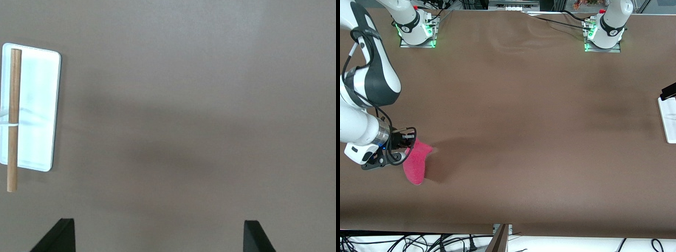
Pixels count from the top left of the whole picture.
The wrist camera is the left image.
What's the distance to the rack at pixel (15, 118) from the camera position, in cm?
About 45.9 centimetres
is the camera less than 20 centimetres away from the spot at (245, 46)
No
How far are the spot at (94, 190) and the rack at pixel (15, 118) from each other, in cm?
About 21.5 centimetres
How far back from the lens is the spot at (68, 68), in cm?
About 53.2 centimetres
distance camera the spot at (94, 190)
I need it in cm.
About 59.1 centimetres
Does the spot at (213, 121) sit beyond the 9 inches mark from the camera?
Yes
